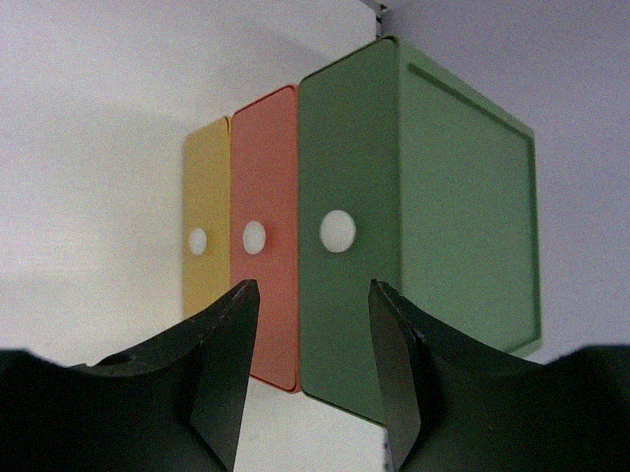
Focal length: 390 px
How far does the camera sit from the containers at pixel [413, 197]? ~18.7 cm
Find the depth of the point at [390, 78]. ~18.1 cm
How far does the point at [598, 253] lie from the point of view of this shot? ~40.3 cm
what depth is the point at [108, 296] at ~28.7 cm
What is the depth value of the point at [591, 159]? ~40.8 cm
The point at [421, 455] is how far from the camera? ~7.6 cm
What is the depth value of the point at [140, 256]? ~30.5 cm
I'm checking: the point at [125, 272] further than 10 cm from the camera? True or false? true
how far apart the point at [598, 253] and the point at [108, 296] ~46.8 cm
